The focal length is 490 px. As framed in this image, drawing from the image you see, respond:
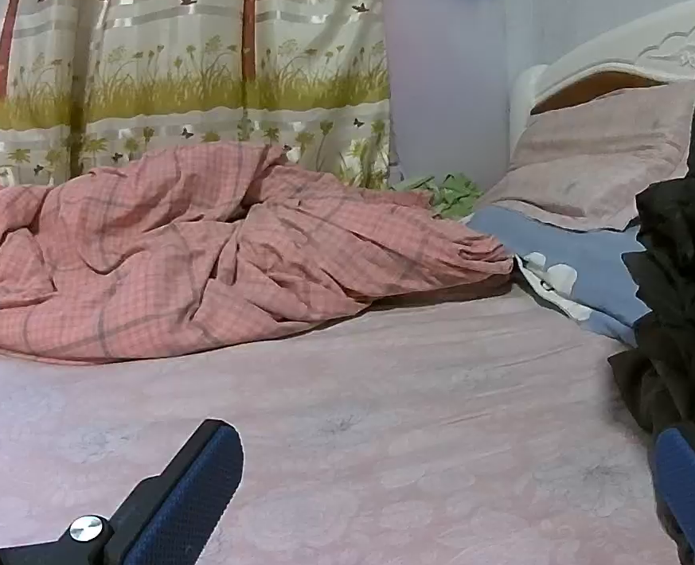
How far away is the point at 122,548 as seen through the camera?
0.067m

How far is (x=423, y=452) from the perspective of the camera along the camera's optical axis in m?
0.307

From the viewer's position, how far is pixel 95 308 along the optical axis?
1.665ft

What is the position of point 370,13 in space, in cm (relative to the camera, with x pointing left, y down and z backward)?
(-3.5, -73.0, -119.3)

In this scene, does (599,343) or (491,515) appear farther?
(599,343)

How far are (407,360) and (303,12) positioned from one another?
3.379 feet

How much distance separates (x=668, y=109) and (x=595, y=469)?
27.86 inches

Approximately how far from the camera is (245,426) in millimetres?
355

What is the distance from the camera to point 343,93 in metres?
1.213

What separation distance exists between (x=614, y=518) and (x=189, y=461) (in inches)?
8.99

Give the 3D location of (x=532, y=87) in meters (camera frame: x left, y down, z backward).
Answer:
(-0.523, -0.579, -1.274)

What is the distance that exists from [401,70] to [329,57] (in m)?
0.236

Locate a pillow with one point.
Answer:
(599,156)

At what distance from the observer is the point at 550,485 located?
0.252 m

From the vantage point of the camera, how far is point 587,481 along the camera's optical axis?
249 millimetres

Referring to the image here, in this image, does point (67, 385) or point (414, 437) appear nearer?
point (414, 437)

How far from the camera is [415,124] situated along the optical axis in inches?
52.54

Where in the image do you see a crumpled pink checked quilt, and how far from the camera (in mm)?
(153, 245), 601 mm

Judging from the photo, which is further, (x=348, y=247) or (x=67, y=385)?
(x=348, y=247)
